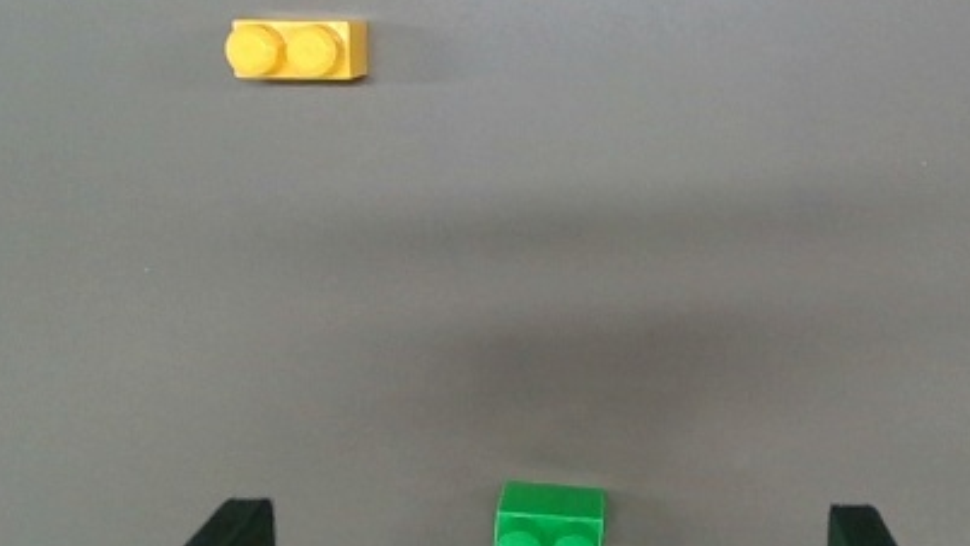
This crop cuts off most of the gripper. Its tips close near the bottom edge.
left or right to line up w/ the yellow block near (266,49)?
Confirmed: left.
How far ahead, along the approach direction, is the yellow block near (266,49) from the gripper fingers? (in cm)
About 32.8 cm along the axis.
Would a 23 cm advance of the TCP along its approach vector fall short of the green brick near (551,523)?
Yes
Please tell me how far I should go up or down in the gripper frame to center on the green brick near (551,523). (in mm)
In the gripper frame, the vertical correction needed to align with the green brick near (551,523) is 177 mm down.
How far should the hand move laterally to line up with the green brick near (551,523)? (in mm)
28 mm to the left or so.
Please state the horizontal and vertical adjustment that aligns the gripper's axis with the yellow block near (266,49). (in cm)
Move the gripper 17.1 cm to the left and 9.6 cm up.
